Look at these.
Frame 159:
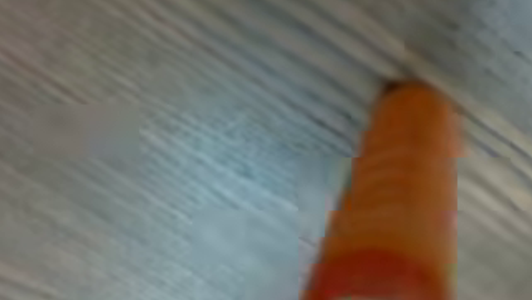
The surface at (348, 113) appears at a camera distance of 16 centimetres.
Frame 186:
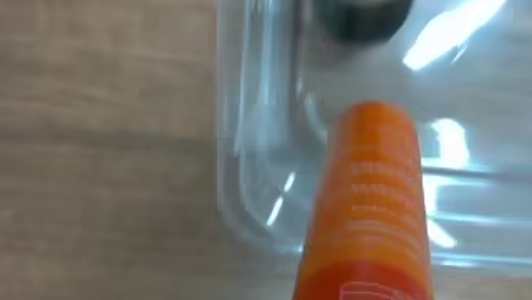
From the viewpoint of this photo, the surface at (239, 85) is 25 centimetres away.
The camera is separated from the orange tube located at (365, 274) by 9 centimetres.
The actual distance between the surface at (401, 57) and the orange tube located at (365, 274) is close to 17 centimetres.
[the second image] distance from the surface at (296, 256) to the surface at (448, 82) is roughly 11 centimetres
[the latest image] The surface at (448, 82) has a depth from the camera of 24 centimetres.
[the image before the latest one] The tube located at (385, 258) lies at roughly 9 centimetres from the camera.
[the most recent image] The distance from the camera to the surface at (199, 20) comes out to 25 centimetres.
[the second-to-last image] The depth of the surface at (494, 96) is 14 centimetres.
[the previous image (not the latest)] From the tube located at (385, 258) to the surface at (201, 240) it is 12 centimetres.
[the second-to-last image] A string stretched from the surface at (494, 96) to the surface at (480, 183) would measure 3 centimetres.
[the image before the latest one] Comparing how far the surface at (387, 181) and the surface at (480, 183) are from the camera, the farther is the surface at (480, 183).
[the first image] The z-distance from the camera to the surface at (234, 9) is 15 centimetres.
